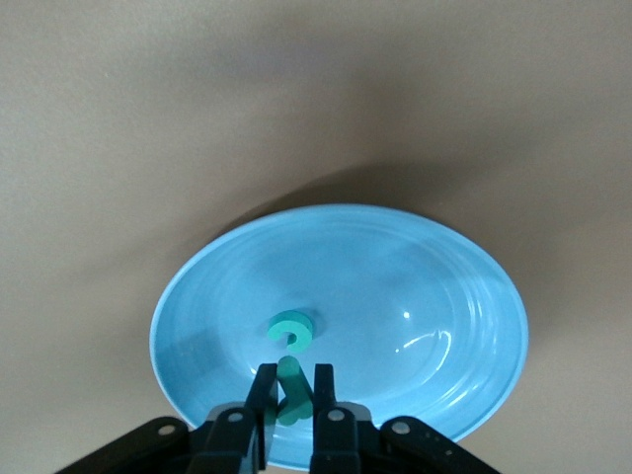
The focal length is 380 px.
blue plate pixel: (435, 326)
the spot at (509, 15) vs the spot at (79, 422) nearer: the spot at (509, 15)
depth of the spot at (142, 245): 19.1 centimetres
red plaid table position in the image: red plaid table not found
